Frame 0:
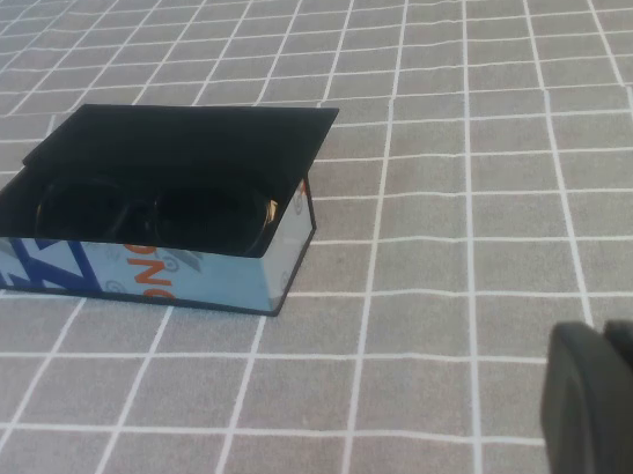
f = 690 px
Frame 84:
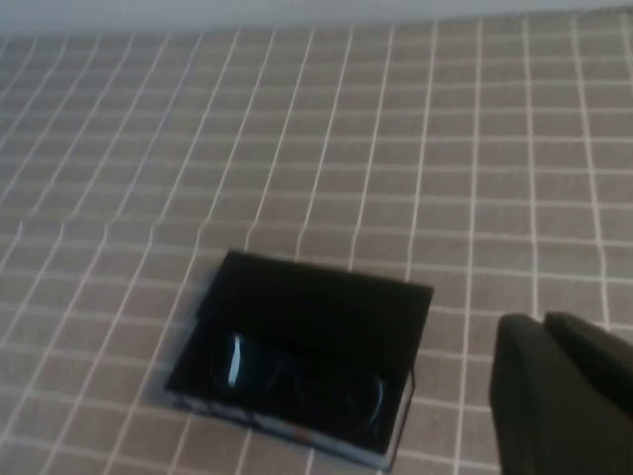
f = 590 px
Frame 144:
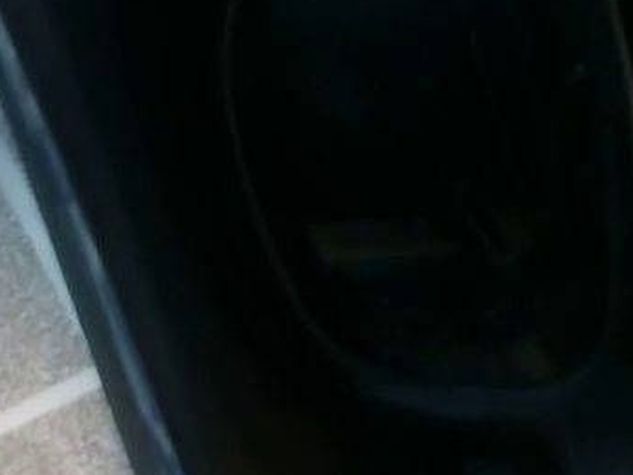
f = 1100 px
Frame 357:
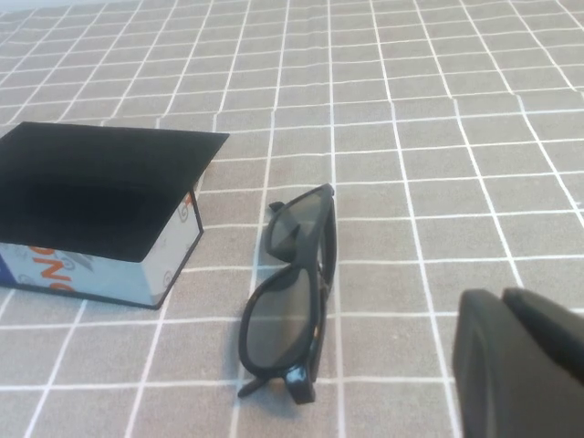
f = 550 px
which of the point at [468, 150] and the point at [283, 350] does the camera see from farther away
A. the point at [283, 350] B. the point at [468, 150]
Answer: B
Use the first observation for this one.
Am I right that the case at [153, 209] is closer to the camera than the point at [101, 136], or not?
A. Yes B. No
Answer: A
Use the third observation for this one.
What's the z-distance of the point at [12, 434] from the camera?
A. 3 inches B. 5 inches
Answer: B
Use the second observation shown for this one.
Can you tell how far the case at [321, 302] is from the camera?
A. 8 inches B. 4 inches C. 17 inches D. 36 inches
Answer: C
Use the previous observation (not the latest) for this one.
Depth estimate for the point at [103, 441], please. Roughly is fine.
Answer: 5 inches.
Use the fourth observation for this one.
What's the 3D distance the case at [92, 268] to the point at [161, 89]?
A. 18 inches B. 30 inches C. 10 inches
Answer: C
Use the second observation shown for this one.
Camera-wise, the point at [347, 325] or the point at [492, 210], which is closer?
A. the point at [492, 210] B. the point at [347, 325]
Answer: B
